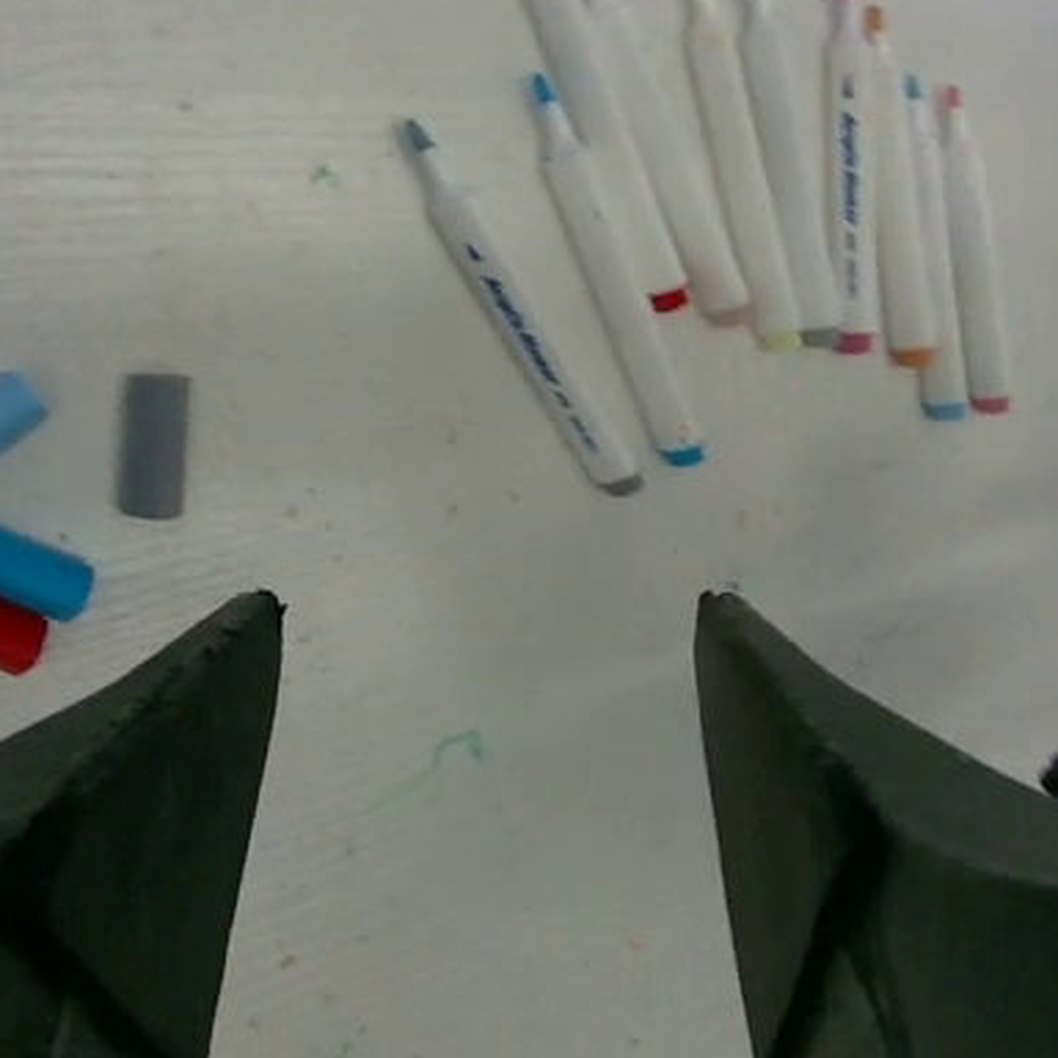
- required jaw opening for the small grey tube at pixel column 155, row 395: 1.3 cm
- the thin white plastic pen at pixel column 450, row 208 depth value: 25.6 cm
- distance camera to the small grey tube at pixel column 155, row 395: 22.9 cm
